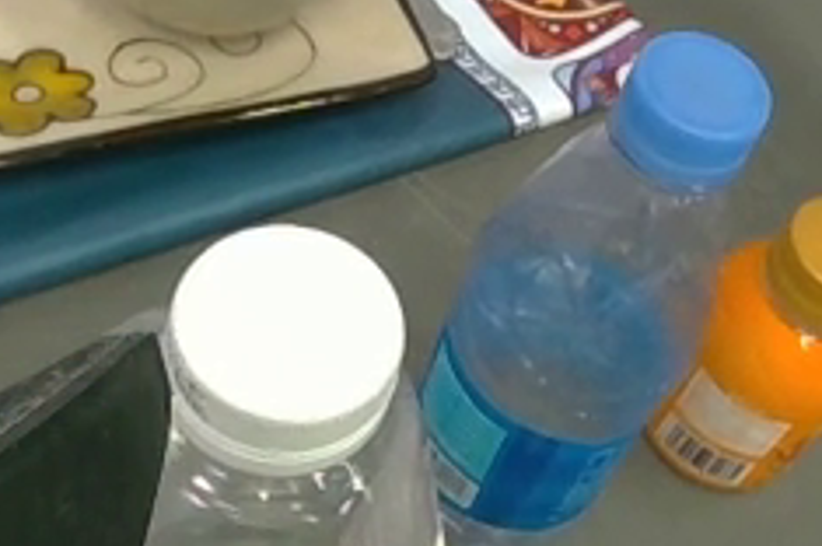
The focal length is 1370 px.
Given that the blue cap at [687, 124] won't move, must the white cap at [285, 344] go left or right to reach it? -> right
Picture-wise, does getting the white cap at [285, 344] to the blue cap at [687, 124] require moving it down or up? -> up
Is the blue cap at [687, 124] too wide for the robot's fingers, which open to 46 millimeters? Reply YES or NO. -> NO
